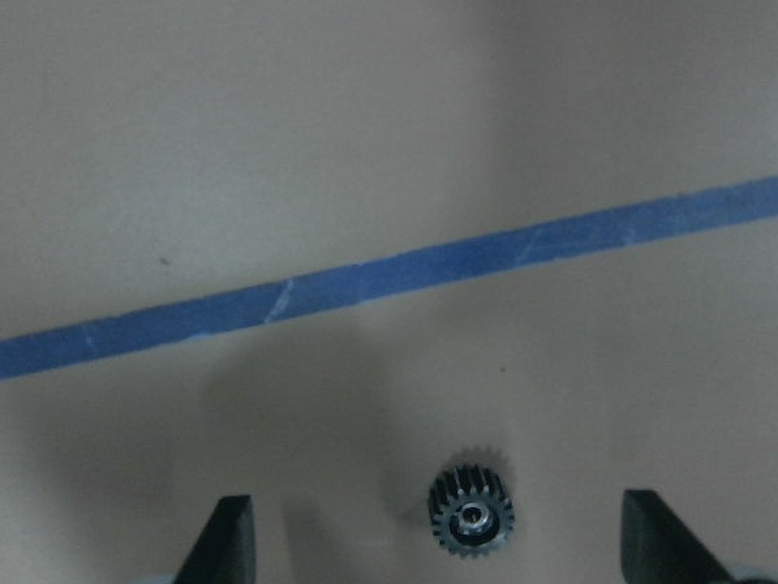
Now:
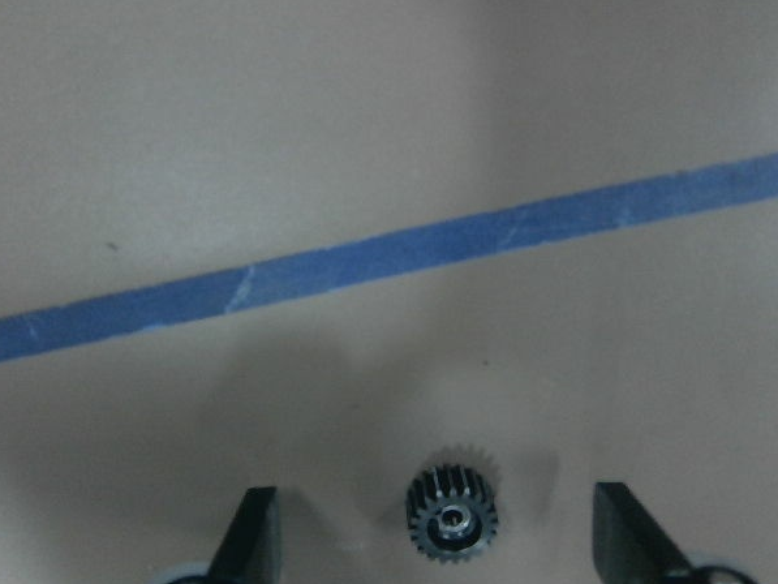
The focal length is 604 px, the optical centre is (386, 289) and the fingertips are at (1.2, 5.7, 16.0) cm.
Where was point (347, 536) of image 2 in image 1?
[371, 533]
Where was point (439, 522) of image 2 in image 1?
[460, 518]
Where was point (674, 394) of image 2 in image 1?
[678, 399]
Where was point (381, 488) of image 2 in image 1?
[405, 487]
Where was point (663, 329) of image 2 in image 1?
[668, 339]
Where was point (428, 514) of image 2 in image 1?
[449, 511]
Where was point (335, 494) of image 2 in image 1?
[361, 493]
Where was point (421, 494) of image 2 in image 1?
[443, 492]
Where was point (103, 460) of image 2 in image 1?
[146, 458]
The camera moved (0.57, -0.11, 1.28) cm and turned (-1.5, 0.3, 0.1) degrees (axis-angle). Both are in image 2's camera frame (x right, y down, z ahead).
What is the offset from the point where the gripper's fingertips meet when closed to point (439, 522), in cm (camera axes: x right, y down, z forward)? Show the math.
Match in image 1: (460, 518)
Lens distortion: small
Corrected for the turn = (460, 518) rotated by (1.5, -0.3, -0.1) degrees = (456, 500)
Parallax in y = 500 - 522 = -22 px
Pixels from centre = 500 - 289 = 211 px
Depth = (focal length · move down - pixels from centre · move ahead) / parallax = (604 · (-0.11) - 211 · 1.28) / (-22) = (-66.44 - 270.08) / (-22) = -336.52 / (-22) = 15.3 cm
Right of the camera = (x - centre x) · depth / focal length = (439 - 386) · 15.3 / 604 = 1.3 cm
Down from the camera = (y - centre y) · depth / focal length = (522 - 289) · 15.3 / 604 = 5.9 cm
From the fingertips = (right, down, depth) - fingertips = (1.3, 5.9, 15.3) - (1.2, 5.7, 16.0) = (0.1, 0.2, -0.7) cm
If I closed now, would that point be between the fingertips? yes
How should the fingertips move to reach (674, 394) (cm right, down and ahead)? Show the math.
Match in image 1: (678, 399)
Lens distortion: small
Corrected for the turn = (678, 399) rotated by (1.5, -0.3, -0.1) degrees = (673, 382)
Parallax in y = 382 - 394 = -12 px
Pixels from centre = 382 - 289 = 93 px
Depth = (focal length · move down - pixels from centre · move ahead) / parallax = (604 · (-0.11) - 93 · 1.28) / (-12) = (-66.44 - 119.04) / (-12) = -185.48 / (-12) = 15.5 cm
Right of the camera = (x - centre x) · depth / focal length = (674 - 386) · 15.5 / 604 = 7.4 cm
Down from the camera = (y - centre y) · depth / focal length = (394 - 289) · 15.5 / 604 = 2.7 cm
From the fingertips = (right, down, depth) - fingertips = (7.4, 2.7, 15.5) - (1.2, 5.7, 16.0) = (6.2, -3.0, -0.5) cm
If I closed now, would that point be between the fingertips? no
